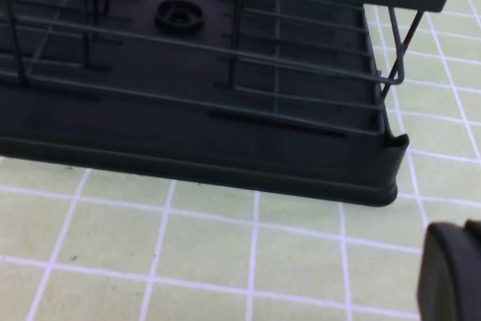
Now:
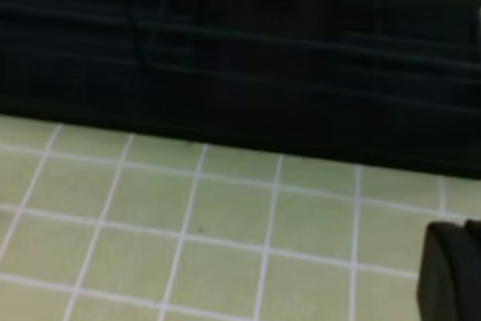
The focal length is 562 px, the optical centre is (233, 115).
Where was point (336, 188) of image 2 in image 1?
[233, 213]
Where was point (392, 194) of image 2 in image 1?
[292, 219]
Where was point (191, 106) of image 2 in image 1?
[74, 126]
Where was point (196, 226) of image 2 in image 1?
[68, 254]
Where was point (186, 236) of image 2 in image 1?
[56, 264]
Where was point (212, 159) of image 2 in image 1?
[95, 182]
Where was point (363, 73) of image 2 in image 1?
[261, 101]
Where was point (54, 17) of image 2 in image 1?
out of view
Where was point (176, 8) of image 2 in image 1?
[66, 33]
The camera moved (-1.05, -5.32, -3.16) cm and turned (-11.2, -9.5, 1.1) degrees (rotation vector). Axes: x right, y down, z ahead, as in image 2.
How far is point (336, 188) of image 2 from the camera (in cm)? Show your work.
In image 1: (233, 213)
Lens distortion: small
With the camera's turn undone = (233, 213) rotated by (11.2, 9.5, -1.1) degrees = (327, 102)
Disparity in y = 102 − 188 = -86 px
Pixels from centre = 102 − 115 = -13 px
Depth = (focal length × move down − pixels from centre × move ahead) / disparity = (562 × (-5.32) − (-13) × (-3.16)) / (-86) = (-2989.84 − 41.08) / (-86) = -3030.92 / (-86) = 35.2 cm
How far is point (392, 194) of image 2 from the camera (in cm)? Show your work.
In image 1: (292, 219)
Lens distortion: small
With the camera's turn undone = (292, 219) rotated by (11.2, 9.5, -1.1) degrees = (388, 107)
Disparity in y = 107 − 194 = -87 px
Pixels from centre = 107 − 115 = -8 px
Depth = (focal length × move down − pixels from centre × move ahead) / disparity = (562 × (-5.32) − (-8) × (-3.16)) / (-87) = (-2989.84 − 25.28) / (-87) = -3015.12 / (-87) = 34.7 cm
